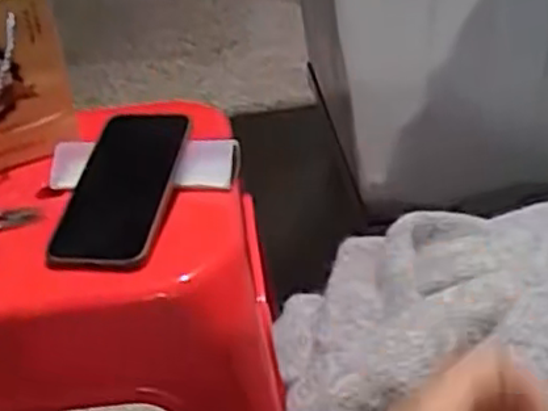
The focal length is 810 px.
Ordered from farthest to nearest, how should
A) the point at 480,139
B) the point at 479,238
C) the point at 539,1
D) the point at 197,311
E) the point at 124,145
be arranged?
the point at 480,139, the point at 539,1, the point at 479,238, the point at 124,145, the point at 197,311

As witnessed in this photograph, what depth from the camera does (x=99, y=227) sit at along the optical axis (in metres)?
0.611

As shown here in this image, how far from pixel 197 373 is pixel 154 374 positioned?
30mm

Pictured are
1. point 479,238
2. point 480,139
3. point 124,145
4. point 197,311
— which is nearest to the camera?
point 197,311

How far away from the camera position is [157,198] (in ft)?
2.050

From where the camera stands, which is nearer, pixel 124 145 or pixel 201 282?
pixel 201 282

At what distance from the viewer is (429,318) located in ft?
2.001

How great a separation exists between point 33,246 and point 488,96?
0.657 meters

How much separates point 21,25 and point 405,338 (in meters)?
0.376

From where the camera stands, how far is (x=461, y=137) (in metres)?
1.106

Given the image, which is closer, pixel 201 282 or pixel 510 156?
pixel 201 282

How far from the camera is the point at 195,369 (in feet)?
1.848

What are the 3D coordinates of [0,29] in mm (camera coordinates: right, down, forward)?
(-210, -135, 613)

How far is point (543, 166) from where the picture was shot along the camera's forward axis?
1.113 meters

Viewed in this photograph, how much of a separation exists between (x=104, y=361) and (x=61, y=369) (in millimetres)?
31

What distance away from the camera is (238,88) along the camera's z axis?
1.802 m

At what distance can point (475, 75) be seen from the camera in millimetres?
1019

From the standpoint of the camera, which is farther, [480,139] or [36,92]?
[480,139]

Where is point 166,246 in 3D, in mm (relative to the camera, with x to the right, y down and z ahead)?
(-76, 29, 572)

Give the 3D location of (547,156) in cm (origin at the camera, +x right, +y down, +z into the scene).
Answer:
(36.9, -6.6, 110.2)

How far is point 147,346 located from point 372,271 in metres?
0.235

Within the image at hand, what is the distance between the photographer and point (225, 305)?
1.799ft

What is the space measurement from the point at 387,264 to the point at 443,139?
45.7 centimetres
